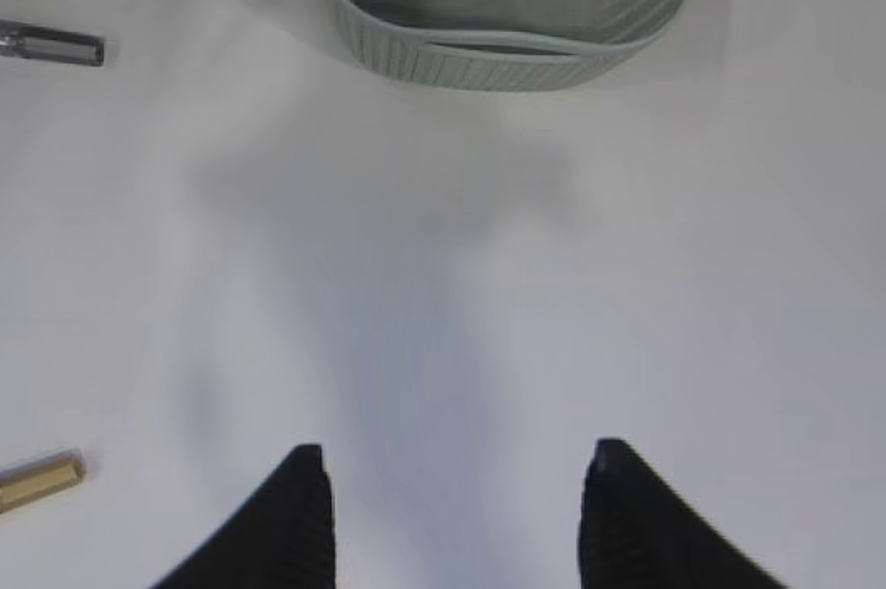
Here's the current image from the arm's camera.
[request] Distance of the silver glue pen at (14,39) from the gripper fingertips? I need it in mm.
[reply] 338
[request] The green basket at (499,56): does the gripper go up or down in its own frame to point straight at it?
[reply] up
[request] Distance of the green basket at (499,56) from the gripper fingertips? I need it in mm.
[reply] 235
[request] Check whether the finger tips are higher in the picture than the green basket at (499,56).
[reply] no
